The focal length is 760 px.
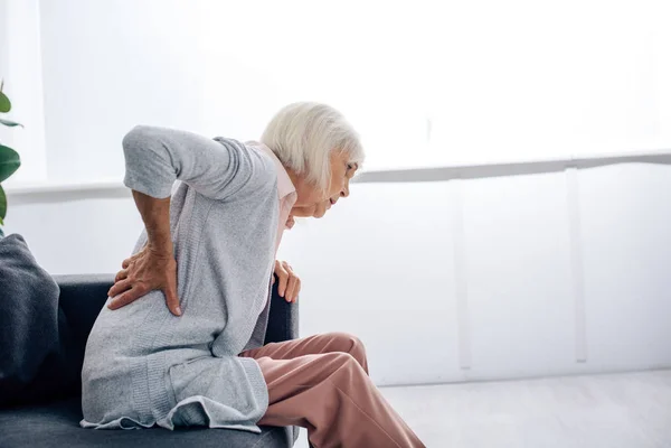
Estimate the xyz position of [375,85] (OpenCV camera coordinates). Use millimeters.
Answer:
(178, -618, 3402)

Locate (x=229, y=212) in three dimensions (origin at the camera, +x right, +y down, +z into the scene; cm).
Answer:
(-21, -2, 151)

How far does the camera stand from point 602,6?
11.0ft

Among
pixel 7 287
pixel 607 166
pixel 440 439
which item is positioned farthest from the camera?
pixel 607 166

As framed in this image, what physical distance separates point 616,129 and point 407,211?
1.00 meters

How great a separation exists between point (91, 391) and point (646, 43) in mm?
2838

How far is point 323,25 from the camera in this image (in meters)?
3.40

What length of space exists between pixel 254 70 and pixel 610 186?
1636mm

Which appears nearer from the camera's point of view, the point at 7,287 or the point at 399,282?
the point at 7,287

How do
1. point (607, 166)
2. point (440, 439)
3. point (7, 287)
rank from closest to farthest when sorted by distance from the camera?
point (7, 287)
point (440, 439)
point (607, 166)

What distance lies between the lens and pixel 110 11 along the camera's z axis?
3.43 metres

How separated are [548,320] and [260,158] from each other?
6.95ft

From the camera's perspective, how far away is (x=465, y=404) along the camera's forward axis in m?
2.89

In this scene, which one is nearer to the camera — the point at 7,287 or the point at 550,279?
the point at 7,287

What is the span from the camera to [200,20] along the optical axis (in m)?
3.42

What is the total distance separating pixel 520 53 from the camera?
338 cm

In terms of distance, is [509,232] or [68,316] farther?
[509,232]

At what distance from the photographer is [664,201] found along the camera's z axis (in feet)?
10.7

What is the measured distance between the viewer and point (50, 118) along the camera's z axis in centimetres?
345

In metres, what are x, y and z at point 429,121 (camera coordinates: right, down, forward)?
(0.42, -0.46, 3.41)

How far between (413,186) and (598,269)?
87cm

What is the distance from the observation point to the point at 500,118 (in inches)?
134

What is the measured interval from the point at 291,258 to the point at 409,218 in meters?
0.54
